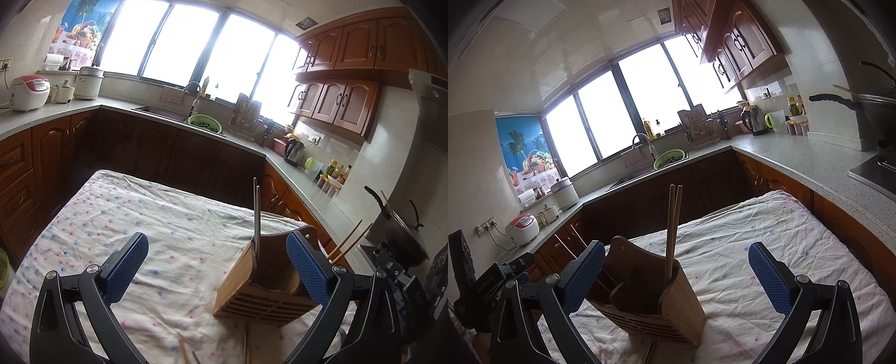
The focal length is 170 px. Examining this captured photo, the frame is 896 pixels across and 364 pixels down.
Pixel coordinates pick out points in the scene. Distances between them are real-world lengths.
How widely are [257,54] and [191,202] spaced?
2.009 m

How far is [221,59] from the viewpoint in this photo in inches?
63.11

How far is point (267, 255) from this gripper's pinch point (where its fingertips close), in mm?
138

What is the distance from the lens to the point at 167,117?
1.394 m

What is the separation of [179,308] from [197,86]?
1814 millimetres

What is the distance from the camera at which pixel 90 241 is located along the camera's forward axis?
246 millimetres

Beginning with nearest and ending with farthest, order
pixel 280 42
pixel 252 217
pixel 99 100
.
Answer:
pixel 252 217
pixel 99 100
pixel 280 42

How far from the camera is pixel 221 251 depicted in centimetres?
36.3

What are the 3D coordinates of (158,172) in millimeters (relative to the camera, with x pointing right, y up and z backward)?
(-473, 92, -1369)

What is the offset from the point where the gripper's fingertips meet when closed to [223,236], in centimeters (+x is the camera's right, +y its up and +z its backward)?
(1.9, -9.3, -28.0)

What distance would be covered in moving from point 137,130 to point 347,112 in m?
1.542

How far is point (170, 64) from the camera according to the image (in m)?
1.585

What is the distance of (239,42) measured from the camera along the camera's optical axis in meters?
1.506

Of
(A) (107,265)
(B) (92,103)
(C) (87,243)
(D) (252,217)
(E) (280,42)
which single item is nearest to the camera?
(A) (107,265)

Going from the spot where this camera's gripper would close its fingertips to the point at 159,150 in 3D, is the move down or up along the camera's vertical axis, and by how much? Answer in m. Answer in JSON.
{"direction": "up", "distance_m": 0.288}

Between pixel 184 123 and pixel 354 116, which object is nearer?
pixel 354 116

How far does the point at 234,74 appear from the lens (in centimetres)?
169.1

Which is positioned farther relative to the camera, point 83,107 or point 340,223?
point 83,107

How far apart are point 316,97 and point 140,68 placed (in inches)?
74.37

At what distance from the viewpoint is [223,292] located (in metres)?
0.232

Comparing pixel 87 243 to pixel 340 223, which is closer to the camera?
pixel 87 243

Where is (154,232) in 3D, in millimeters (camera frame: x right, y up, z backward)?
(-130, -101, -341)

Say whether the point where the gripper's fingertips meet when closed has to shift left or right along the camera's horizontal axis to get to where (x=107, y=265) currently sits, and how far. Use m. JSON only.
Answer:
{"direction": "left", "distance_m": 0.054}

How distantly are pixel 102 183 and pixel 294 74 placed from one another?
1.937 meters

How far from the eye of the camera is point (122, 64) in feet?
4.887

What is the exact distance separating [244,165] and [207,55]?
1357mm

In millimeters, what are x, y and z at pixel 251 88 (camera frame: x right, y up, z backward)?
(416, 1121, -1768)
